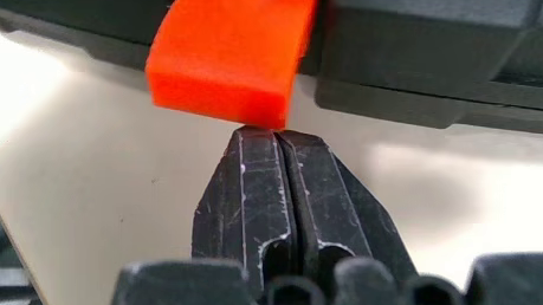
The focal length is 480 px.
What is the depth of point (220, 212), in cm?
7.0
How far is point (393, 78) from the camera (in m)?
0.11
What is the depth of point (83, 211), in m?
0.14
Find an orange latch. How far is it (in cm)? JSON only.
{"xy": [231, 40], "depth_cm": 8.4}
